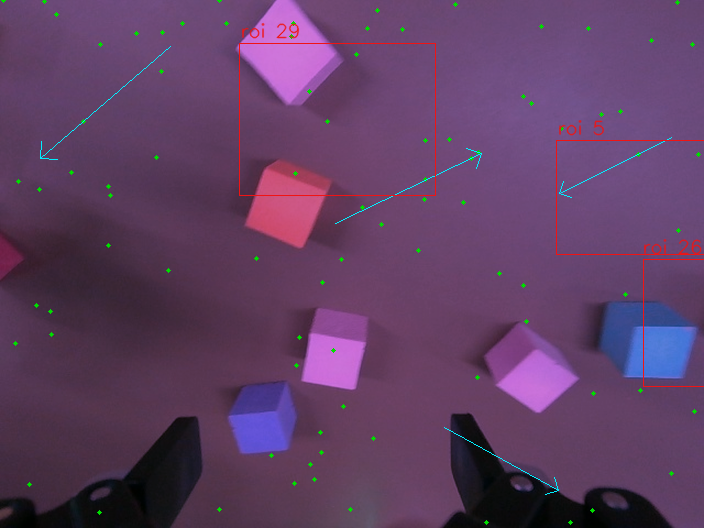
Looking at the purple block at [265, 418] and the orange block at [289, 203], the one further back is the purple block.
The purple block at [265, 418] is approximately 9 centimetres in width.
